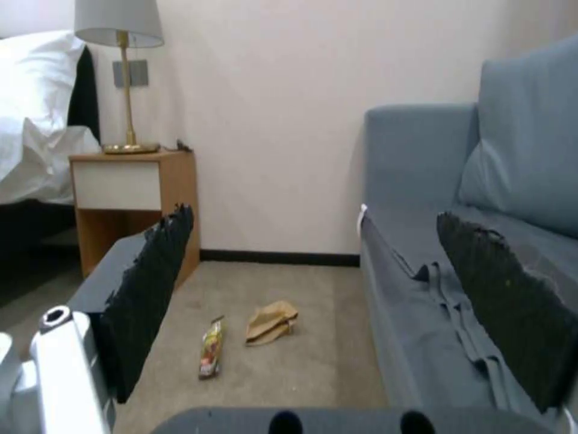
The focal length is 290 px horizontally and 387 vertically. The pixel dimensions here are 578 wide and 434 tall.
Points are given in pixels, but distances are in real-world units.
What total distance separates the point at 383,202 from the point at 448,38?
614 millimetres

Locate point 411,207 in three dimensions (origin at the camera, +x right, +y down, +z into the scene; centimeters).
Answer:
(46.1, -3.5, 111.1)

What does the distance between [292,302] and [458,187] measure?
2.489 ft

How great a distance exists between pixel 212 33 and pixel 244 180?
0.548m

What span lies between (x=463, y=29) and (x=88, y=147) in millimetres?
1775

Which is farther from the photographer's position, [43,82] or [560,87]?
[43,82]

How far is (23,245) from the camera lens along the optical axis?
111.0 centimetres

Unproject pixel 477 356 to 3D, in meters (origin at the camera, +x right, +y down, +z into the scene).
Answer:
(0.225, 0.123, 0.350)

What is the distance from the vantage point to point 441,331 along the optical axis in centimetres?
40.6

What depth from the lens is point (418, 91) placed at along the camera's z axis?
1.324 m

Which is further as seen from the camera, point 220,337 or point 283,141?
point 283,141

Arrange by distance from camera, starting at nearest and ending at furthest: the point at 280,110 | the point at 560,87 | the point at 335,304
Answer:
the point at 560,87 < the point at 335,304 < the point at 280,110

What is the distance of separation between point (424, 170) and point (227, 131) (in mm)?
923

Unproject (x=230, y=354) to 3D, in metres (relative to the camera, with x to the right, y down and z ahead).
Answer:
(-0.187, 0.322, 0.929)

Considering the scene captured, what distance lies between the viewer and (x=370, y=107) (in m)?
1.360

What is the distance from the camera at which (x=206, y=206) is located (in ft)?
5.022

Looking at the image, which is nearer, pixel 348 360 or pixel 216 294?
pixel 348 360

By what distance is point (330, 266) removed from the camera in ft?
4.953

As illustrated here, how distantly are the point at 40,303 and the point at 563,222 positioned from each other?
1.784 metres

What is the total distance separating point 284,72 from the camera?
4.546 ft

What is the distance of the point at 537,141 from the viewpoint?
847 millimetres

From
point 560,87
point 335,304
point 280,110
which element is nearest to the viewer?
point 560,87

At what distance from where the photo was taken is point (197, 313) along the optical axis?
3.709 ft
